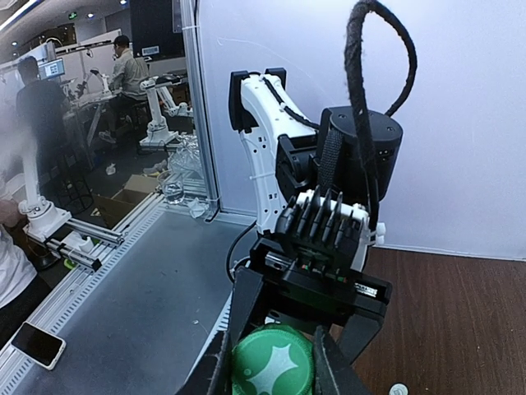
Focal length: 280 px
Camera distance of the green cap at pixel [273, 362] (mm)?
around 81 mm

